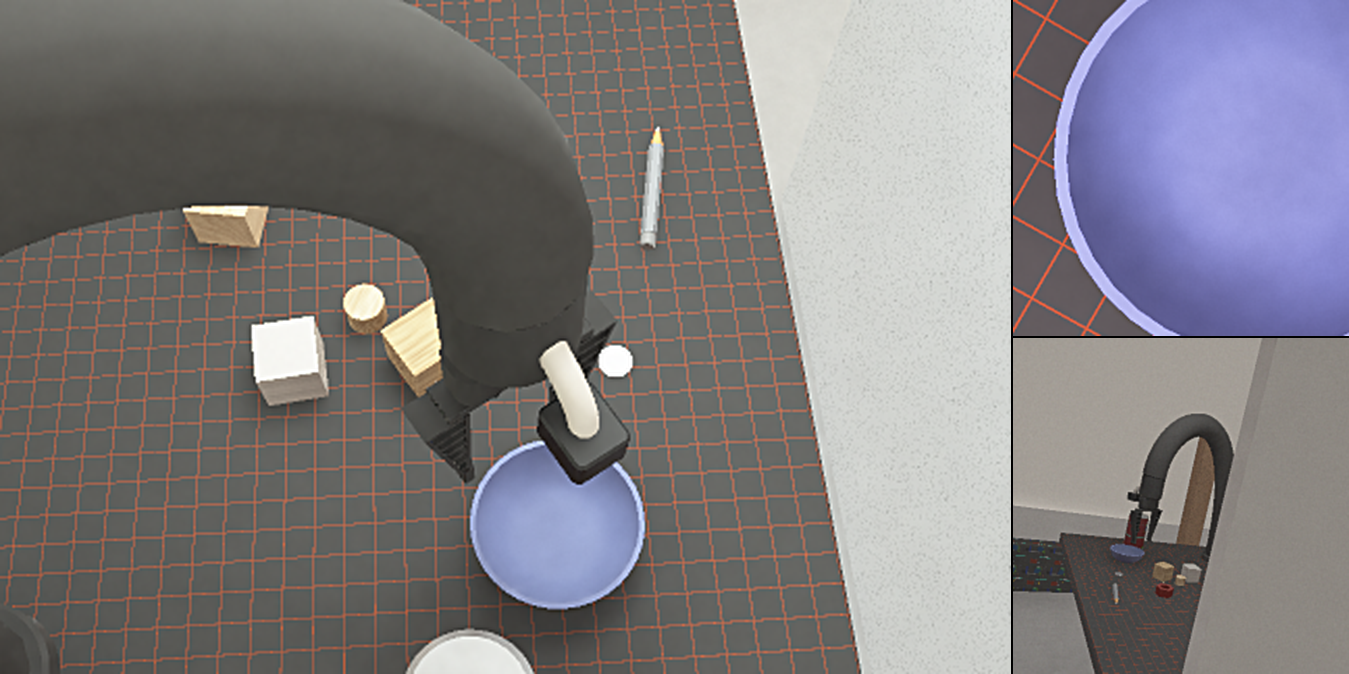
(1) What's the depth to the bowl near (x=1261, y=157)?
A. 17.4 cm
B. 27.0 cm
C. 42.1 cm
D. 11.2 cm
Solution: A
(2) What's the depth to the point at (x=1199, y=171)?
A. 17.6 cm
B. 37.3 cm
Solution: A
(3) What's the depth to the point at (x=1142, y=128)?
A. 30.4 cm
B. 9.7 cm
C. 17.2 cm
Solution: C
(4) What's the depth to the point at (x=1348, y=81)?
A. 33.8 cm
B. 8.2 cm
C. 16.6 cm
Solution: C
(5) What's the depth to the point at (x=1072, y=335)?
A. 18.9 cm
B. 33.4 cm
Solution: A
